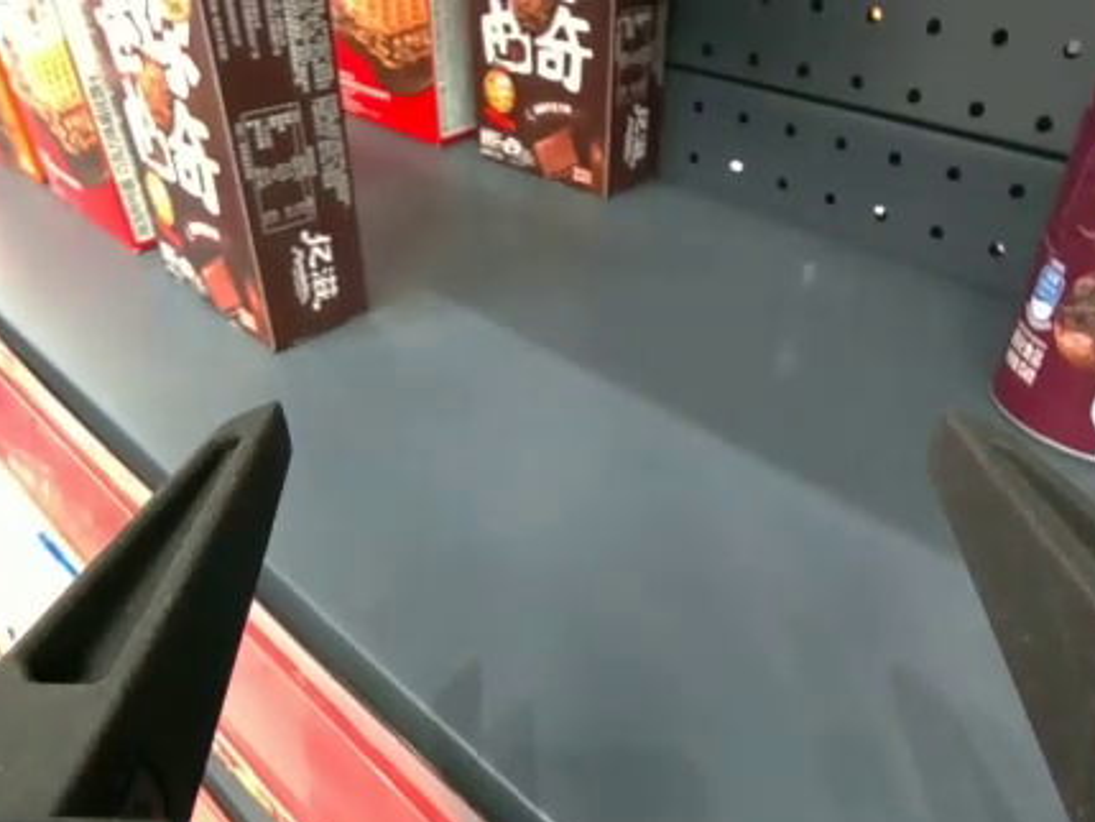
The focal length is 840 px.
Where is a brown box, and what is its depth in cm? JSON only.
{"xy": [567, 52], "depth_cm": 41.8}
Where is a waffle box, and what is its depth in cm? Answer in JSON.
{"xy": [409, 54], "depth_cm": 47.3}
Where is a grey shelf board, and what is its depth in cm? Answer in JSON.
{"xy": [618, 573], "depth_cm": 25.3}
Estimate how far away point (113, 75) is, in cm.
32.4
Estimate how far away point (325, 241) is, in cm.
32.2
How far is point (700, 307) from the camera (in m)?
0.366
